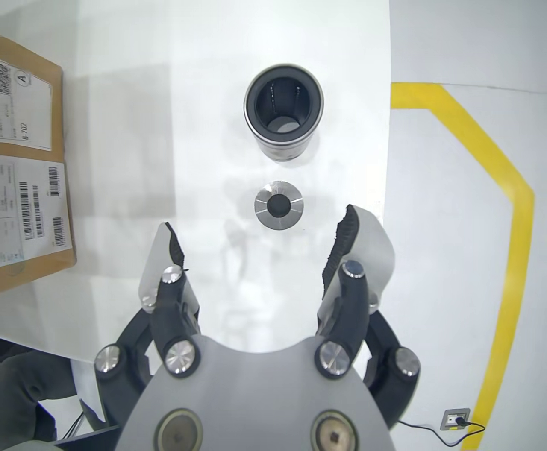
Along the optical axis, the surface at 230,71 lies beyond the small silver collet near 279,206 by 3.9 cm.
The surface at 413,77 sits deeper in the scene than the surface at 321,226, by 49.7 cm.
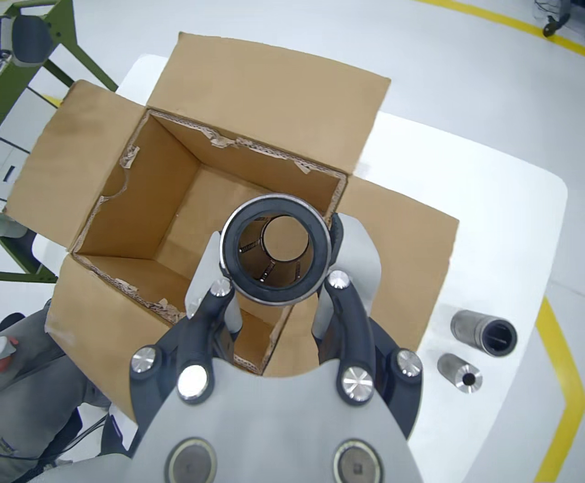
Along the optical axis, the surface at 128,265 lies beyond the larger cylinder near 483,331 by 7.7 cm.
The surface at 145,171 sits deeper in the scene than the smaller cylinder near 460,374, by 6.6 cm.
